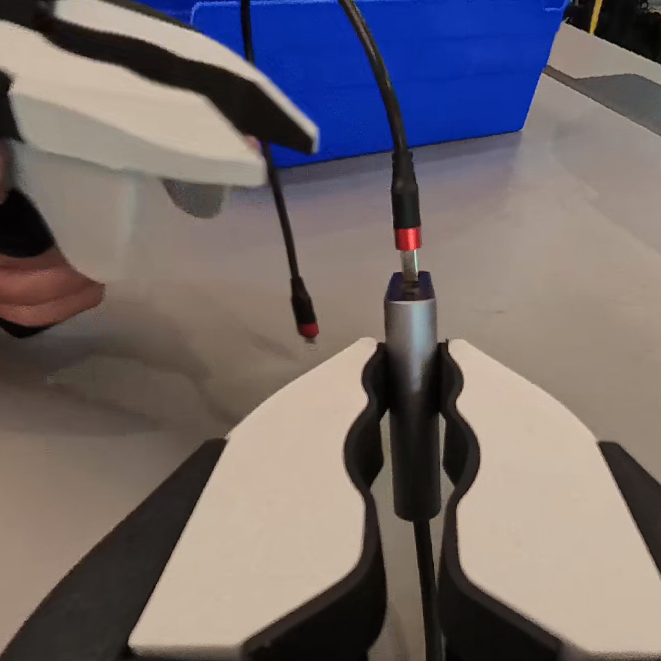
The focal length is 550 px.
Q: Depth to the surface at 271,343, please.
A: 10.7 inches
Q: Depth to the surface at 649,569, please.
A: 2.5 inches
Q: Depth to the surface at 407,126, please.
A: 17.0 inches
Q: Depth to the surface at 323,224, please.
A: 14.1 inches
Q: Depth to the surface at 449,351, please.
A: 4.6 inches
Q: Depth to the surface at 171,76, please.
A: 7.2 inches
